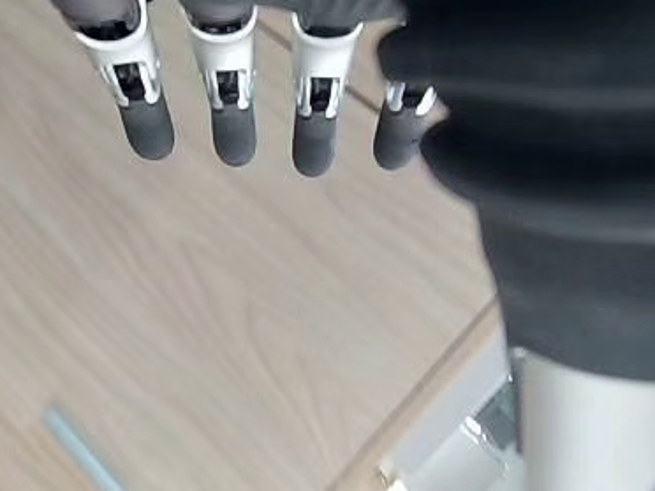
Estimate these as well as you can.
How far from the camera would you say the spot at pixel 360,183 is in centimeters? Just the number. 47.4
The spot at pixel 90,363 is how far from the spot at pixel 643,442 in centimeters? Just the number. 50.1
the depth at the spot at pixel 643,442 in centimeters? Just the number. 7.3
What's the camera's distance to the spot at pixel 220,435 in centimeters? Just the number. 46.1
